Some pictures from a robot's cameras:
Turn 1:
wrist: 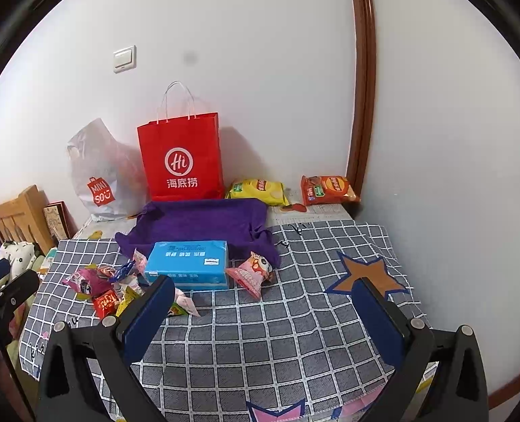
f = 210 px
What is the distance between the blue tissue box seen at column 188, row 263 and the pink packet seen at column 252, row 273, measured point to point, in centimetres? 11.6
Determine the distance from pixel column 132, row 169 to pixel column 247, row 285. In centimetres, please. 50.3
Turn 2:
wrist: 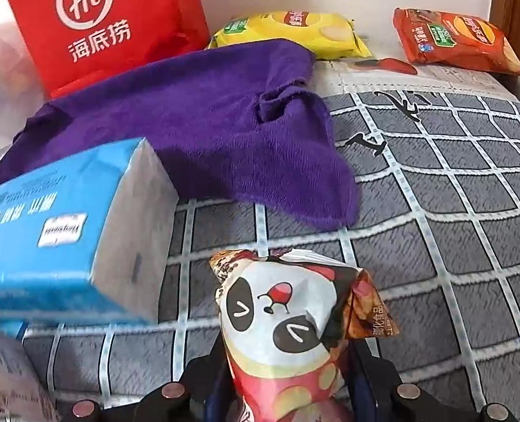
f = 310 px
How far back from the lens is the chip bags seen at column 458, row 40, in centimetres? 29.0
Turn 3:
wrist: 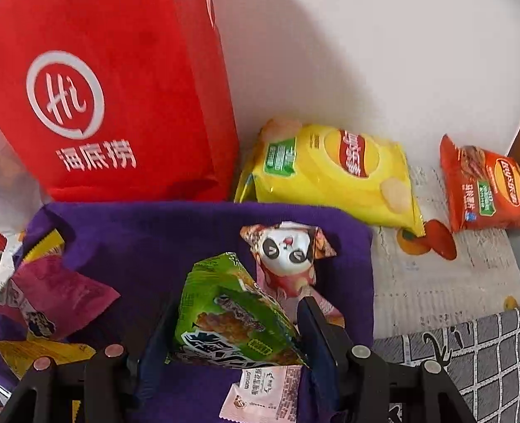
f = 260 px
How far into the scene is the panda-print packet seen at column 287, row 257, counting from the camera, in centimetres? 15.8
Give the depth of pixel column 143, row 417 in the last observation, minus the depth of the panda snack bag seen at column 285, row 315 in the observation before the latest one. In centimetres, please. 5.7
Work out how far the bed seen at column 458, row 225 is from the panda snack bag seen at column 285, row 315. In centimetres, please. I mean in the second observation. 12.6
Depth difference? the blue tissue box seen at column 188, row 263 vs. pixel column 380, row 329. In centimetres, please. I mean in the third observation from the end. 28.0
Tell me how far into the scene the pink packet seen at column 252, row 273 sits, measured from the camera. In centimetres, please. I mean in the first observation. 34.9
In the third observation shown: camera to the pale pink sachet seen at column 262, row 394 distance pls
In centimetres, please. 13.6
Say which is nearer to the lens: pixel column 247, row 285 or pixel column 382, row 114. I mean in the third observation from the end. pixel column 247, row 285
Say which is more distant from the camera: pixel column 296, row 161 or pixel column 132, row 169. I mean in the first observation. pixel column 296, row 161
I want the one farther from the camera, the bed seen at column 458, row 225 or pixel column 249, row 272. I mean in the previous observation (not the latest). bed seen at column 458, row 225
